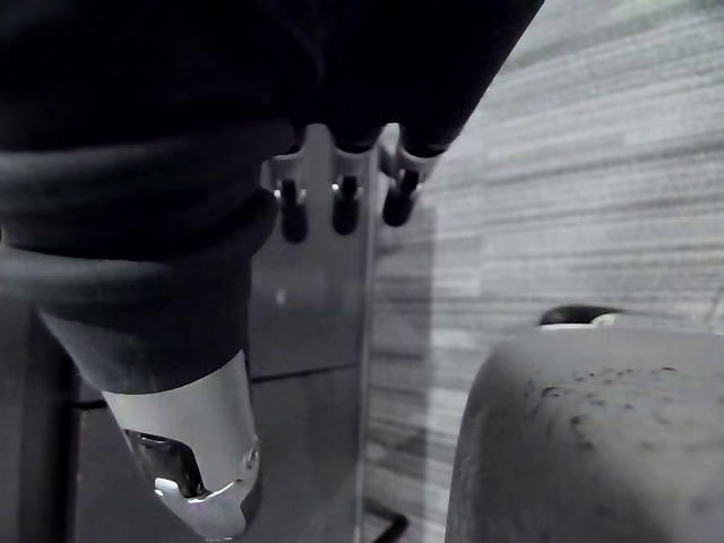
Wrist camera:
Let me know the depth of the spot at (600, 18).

54.4 cm

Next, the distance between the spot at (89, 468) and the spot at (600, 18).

85.6 cm

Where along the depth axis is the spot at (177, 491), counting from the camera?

8.1 cm

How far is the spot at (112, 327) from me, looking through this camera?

5.7 cm

